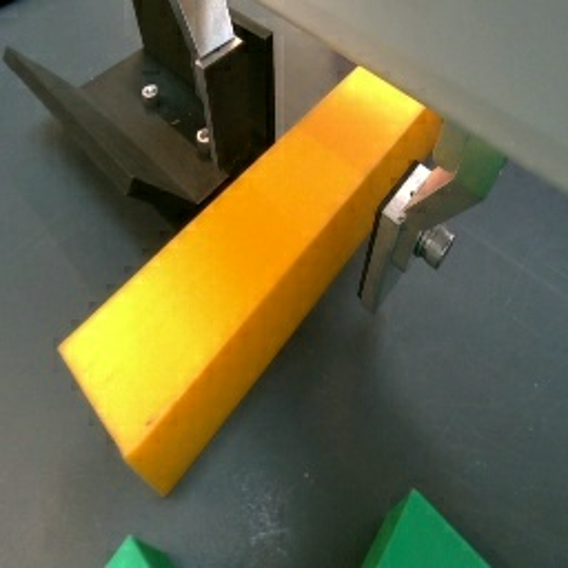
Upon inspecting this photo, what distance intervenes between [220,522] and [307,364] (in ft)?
0.174

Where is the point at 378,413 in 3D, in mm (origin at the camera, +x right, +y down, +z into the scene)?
(38, 37, 130)

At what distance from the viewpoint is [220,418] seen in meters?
0.125

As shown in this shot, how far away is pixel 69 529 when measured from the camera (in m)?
0.116

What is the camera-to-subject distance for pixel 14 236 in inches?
6.86

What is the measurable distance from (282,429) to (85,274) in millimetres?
108

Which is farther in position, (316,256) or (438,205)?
(316,256)

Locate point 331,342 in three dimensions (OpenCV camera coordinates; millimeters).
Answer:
(22, 18, 144)

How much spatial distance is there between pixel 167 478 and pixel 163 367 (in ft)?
0.105

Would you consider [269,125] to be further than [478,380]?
Yes

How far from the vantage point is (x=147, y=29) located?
0.726 feet

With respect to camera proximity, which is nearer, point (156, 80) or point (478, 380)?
point (478, 380)

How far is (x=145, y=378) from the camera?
0.099 m

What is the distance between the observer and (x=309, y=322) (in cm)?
14.8

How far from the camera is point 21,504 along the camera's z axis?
119 mm

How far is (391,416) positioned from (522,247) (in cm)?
9.6

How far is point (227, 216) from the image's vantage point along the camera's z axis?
126 millimetres

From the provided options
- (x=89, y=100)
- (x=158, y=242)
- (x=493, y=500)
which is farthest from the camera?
(x=89, y=100)

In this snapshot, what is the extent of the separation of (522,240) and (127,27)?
0.291 metres

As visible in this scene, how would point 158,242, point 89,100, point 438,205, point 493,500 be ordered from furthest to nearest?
point 89,100 > point 158,242 > point 493,500 > point 438,205

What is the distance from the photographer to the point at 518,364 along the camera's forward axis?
13.7 centimetres

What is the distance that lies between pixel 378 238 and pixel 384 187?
0.053 meters

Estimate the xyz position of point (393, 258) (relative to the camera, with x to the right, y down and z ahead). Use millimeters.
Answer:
(38, -6, 113)
